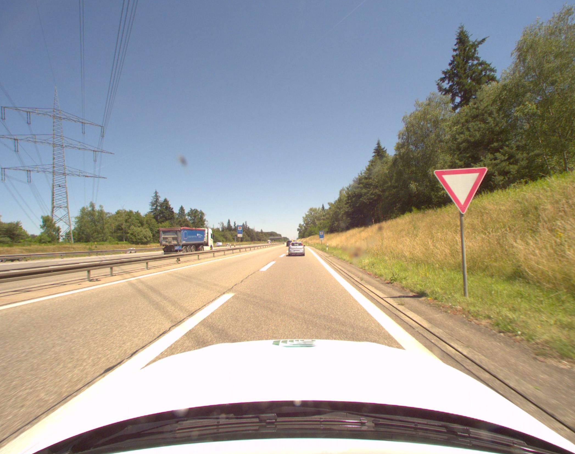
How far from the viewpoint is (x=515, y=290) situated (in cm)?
574

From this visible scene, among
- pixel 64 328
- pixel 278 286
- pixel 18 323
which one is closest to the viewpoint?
pixel 64 328

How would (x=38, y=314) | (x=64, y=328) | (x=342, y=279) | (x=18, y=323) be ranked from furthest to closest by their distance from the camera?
1. (x=342, y=279)
2. (x=38, y=314)
3. (x=18, y=323)
4. (x=64, y=328)

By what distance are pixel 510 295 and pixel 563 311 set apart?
1.10 m

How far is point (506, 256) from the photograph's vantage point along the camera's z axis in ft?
23.8

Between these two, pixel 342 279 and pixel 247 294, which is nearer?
pixel 247 294

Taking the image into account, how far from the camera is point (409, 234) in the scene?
16.1m

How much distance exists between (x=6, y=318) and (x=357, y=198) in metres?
62.3

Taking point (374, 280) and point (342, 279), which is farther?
point (342, 279)

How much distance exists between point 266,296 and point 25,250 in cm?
8152

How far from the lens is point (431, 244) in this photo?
1121 cm

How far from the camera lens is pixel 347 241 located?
31.4m

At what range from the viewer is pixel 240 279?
1082cm

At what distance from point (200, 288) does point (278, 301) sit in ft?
11.9

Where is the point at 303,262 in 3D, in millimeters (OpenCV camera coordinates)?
(1090, 2464, 18412)

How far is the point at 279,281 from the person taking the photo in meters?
9.89

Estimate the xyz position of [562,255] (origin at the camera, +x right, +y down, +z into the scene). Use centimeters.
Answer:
(584, 60, 556)

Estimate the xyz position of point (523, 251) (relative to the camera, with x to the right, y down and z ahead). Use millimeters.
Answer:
(5907, 618, 6579)

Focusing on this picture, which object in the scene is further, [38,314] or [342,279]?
[342,279]

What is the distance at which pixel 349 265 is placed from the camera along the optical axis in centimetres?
1500

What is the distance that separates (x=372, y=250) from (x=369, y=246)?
165cm

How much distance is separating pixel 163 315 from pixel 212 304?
1.18 metres

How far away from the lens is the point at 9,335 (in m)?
4.61
